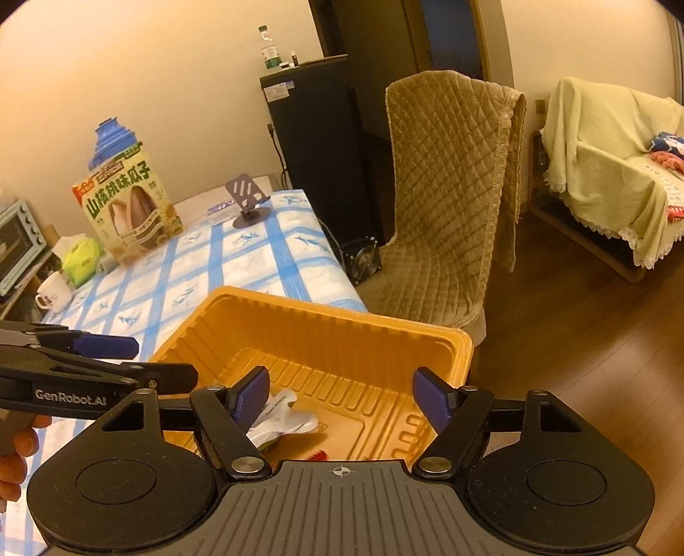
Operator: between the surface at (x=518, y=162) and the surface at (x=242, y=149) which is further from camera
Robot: The surface at (x=242, y=149)
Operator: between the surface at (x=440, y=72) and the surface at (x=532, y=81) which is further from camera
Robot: The surface at (x=532, y=81)
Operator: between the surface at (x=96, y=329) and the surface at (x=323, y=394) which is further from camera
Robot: The surface at (x=96, y=329)
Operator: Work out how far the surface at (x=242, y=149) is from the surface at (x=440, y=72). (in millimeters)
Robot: 912 mm
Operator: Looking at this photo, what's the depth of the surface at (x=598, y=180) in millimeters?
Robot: 1111 mm
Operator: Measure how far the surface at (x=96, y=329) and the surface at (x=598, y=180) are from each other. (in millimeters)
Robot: 1947 mm
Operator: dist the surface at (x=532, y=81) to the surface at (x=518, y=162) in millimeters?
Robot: 1382 mm
